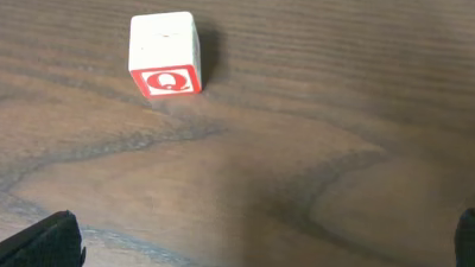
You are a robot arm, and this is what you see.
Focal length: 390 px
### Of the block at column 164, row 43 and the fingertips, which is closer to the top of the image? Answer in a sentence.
The block at column 164, row 43 is closer to the top edge than the fingertips.

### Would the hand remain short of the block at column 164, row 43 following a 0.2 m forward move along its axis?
no

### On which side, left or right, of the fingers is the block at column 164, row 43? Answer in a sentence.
Compared with the jaws, the block at column 164, row 43 is off to the left.

